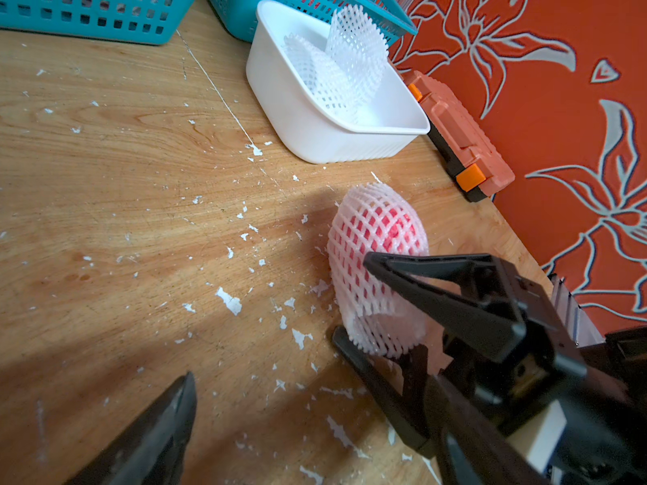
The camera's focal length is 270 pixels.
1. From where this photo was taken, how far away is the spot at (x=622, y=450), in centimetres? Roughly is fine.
13 centimetres
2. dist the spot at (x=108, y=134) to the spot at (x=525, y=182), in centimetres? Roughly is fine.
77 centimetres
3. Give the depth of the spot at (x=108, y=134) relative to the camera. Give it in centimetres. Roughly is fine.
18 centimetres
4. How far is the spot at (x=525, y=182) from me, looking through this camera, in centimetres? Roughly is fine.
64 centimetres
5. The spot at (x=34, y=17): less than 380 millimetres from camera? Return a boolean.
true
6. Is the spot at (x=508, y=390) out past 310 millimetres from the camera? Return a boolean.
false
